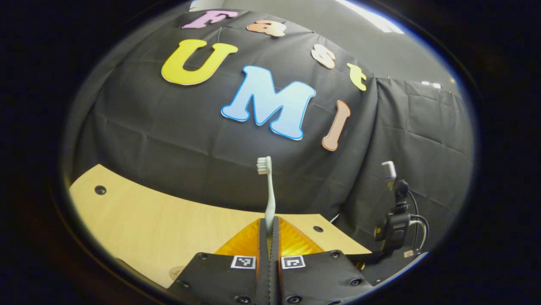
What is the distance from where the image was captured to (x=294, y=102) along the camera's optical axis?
0.68 m

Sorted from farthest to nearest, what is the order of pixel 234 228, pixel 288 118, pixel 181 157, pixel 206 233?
1. pixel 288 118
2. pixel 181 157
3. pixel 234 228
4. pixel 206 233

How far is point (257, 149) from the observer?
2.100 ft

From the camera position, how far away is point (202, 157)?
0.55 metres

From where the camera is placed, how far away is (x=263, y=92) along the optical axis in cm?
61.3

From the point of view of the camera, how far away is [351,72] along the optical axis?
0.79m

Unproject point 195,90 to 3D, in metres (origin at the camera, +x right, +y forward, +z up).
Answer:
(-0.335, 0.497, 0.319)

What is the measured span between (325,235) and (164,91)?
3.486 feet

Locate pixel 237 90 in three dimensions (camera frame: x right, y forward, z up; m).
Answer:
(-0.150, 0.570, 0.324)

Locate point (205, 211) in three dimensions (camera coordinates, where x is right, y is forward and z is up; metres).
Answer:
(-0.245, 0.433, -0.248)

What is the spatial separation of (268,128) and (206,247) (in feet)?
1.95

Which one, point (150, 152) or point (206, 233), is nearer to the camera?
point (206, 233)

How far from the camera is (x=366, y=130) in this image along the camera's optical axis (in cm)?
82.5

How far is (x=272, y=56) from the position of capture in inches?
23.31

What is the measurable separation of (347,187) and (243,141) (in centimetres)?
78.8

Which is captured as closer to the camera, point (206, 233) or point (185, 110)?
point (206, 233)

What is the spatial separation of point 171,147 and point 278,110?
1.773 ft

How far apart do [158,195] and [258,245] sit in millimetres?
520

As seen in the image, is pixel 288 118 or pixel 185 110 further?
pixel 288 118

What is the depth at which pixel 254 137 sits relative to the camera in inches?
24.69

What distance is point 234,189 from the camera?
0.62m

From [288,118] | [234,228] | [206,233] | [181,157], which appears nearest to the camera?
[206,233]

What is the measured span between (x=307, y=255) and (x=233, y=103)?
2.080 ft
